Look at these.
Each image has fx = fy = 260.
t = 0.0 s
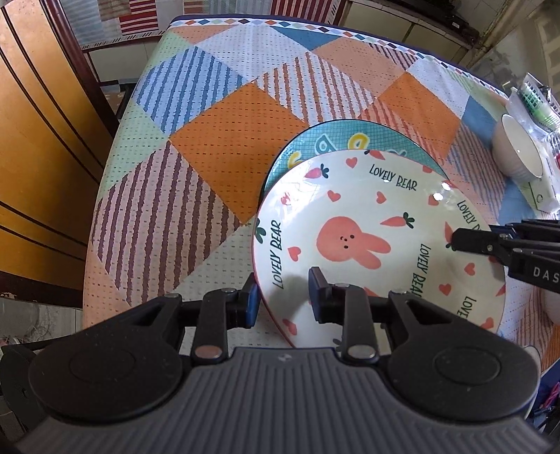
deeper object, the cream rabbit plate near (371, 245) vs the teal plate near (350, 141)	teal plate
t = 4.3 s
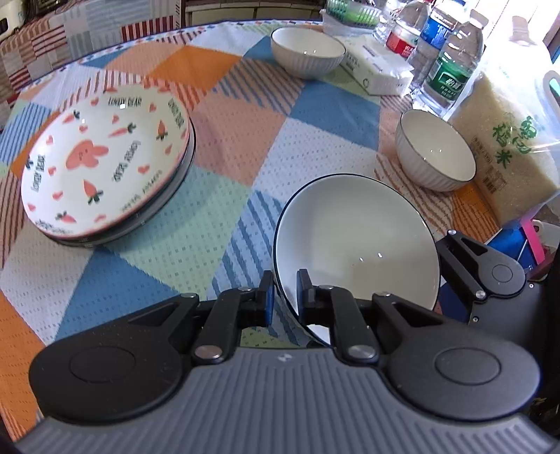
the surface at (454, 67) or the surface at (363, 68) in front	surface at (454, 67)
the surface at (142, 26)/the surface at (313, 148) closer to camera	surface at (313, 148)
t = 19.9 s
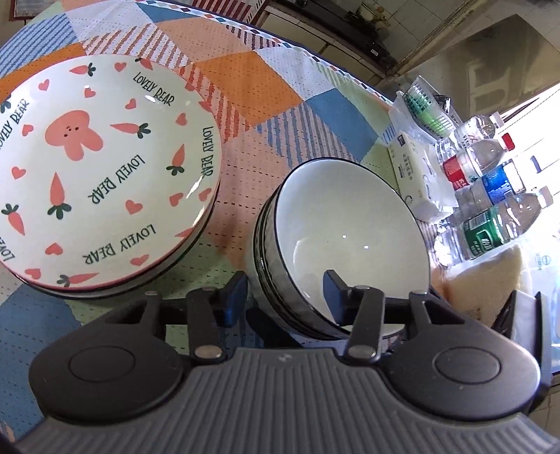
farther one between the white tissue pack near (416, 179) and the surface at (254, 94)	white tissue pack near (416, 179)
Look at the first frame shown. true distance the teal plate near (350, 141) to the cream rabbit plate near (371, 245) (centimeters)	10.1
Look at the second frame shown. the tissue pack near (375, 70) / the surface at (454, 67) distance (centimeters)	13.2
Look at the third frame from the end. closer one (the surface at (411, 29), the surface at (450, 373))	surface at (450, 373)
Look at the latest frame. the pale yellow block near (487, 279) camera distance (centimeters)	28.5
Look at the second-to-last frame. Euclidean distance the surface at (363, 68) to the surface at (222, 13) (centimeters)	103.0
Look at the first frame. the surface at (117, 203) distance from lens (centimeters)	20.9
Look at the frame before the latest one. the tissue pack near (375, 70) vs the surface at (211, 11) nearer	tissue pack near (375, 70)
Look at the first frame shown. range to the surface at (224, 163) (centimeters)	24.0
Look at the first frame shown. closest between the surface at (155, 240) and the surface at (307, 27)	surface at (155, 240)
